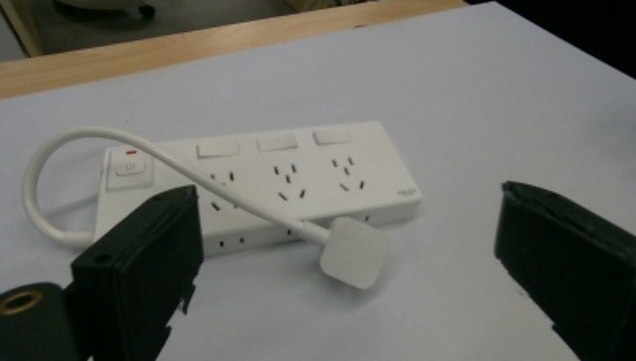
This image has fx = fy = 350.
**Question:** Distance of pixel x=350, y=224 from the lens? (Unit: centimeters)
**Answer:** Its depth is about 21 cm.

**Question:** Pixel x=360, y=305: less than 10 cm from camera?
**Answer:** no

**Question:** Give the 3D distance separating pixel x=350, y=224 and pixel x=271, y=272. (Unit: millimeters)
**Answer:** About 63 mm apart.

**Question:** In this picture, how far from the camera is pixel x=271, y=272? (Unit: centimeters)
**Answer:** Estimated at 23 cm.

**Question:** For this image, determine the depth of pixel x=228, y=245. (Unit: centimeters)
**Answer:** Somewhere near 22 cm.

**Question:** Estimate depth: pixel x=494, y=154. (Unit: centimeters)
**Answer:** Pixel x=494, y=154 sits about 33 cm away.

